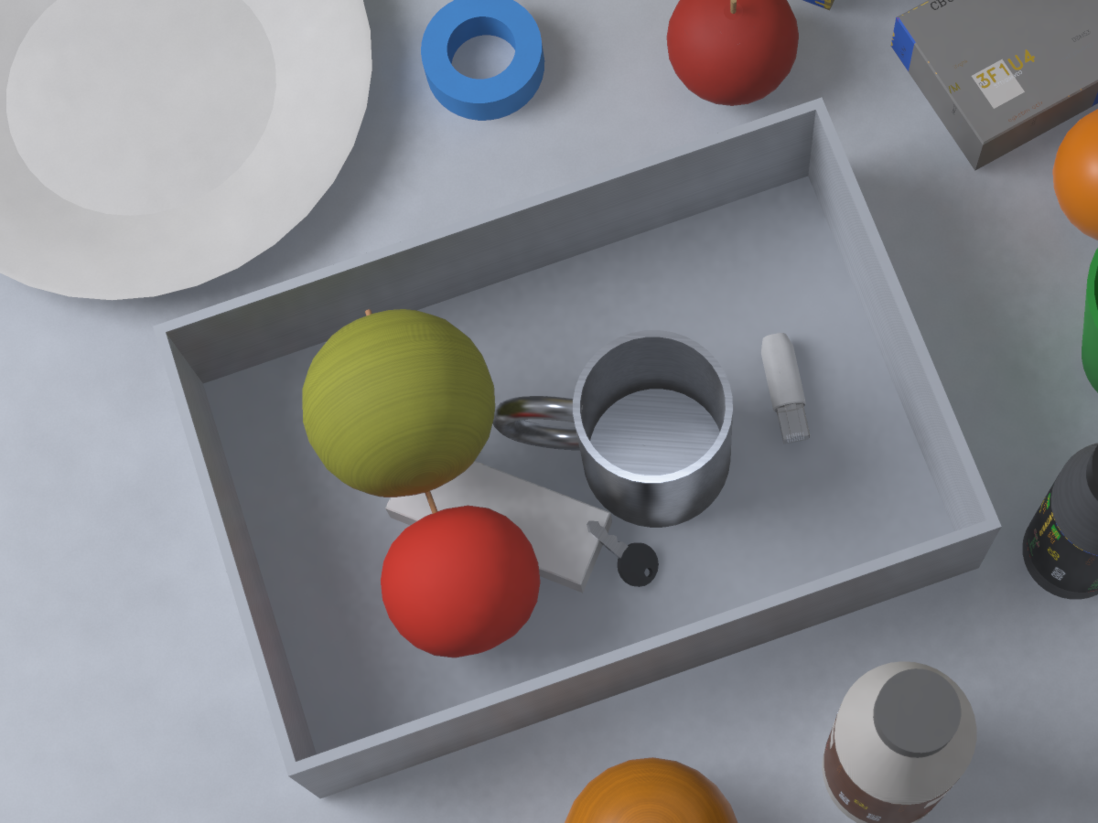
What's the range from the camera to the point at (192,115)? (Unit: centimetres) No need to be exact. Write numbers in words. One hundred two centimetres
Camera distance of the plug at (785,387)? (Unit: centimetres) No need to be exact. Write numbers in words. Ninety-five centimetres
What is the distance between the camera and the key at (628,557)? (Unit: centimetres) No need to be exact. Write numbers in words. Ninety-three centimetres
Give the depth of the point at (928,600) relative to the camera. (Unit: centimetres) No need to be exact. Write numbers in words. Ninety-three centimetres
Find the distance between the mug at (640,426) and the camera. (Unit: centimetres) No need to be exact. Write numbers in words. Ninety-six centimetres
